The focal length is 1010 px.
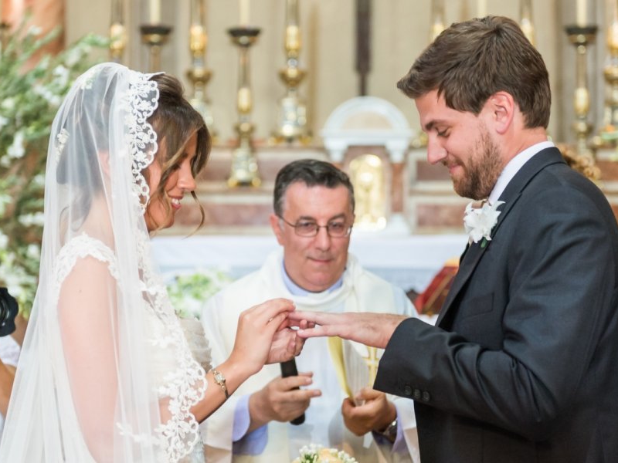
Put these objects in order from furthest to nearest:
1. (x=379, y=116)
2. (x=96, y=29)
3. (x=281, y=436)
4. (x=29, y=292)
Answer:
1. (x=96, y=29)
2. (x=379, y=116)
3. (x=29, y=292)
4. (x=281, y=436)

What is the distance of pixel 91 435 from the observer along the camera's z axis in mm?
2852

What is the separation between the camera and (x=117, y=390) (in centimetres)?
286

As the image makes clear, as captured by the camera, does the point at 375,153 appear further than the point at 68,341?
Yes

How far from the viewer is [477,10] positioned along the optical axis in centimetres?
932

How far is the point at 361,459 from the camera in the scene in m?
4.30

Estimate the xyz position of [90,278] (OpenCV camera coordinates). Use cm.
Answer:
(-62, 14, 288)

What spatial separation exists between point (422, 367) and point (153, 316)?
85 cm

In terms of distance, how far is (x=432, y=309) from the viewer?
6.19 meters

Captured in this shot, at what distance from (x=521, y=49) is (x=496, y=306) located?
2.40ft

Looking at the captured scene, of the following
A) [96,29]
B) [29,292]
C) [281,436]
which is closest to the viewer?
[281,436]

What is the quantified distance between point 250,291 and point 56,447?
1705 millimetres

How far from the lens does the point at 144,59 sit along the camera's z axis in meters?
9.35

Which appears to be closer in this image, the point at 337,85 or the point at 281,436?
the point at 281,436

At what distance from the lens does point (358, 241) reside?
715 cm

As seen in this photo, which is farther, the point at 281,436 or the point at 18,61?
the point at 18,61

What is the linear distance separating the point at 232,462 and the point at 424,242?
3.25 metres

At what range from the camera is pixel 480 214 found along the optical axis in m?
2.92

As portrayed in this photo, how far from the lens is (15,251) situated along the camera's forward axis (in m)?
6.04

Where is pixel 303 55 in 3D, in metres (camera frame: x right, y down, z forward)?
(-0.06, -1.73, 9.88)

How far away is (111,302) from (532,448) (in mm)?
1257

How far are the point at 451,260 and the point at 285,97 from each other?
2.46 metres

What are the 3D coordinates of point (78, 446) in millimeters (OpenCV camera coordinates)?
(-658, 614, 2872)
